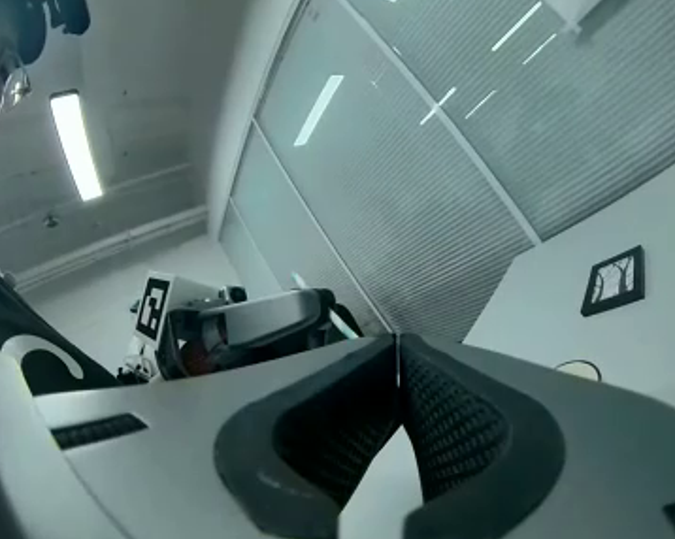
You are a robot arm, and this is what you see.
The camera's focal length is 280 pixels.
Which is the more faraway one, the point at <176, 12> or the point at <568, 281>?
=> the point at <176, 12>
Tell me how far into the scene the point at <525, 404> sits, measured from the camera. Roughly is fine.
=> 64 millimetres
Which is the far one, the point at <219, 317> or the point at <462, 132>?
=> the point at <462, 132>
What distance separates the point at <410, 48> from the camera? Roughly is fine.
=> 853 millimetres
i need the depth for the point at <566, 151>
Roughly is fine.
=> 659 millimetres
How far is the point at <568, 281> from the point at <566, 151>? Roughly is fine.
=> 468 millimetres
